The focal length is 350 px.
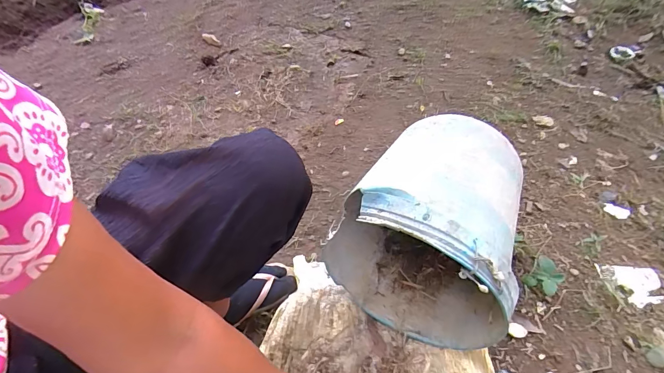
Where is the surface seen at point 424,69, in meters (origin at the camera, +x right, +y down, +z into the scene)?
(0.303, -0.385, 1.148)

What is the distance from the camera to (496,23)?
1301mm

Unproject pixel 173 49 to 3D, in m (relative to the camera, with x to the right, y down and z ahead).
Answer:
(-0.584, -0.506, 1.291)

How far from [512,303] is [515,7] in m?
1.305

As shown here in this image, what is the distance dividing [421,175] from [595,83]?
3.027ft

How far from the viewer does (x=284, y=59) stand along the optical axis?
1208 millimetres

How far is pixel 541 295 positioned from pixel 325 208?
1.571 ft

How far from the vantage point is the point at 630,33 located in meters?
1.244

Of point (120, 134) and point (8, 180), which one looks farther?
point (120, 134)

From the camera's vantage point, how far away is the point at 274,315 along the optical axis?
66.6cm

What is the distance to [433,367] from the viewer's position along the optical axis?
2.014ft

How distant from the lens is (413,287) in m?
0.698

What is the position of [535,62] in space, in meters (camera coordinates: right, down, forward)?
(0.671, -0.407, 1.151)

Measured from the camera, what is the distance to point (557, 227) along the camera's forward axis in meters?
0.780

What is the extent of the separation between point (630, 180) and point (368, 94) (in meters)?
0.713

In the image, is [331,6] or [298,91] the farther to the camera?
[331,6]

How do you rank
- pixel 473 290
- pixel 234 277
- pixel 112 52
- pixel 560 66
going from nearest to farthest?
pixel 234 277, pixel 473 290, pixel 560 66, pixel 112 52

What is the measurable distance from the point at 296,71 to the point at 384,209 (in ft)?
2.665

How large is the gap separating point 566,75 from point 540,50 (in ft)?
0.461

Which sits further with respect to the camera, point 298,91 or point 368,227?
point 298,91

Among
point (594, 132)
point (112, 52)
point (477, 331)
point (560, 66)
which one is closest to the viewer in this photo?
point (477, 331)

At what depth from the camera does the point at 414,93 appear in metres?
1.075

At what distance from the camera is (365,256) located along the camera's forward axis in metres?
0.701
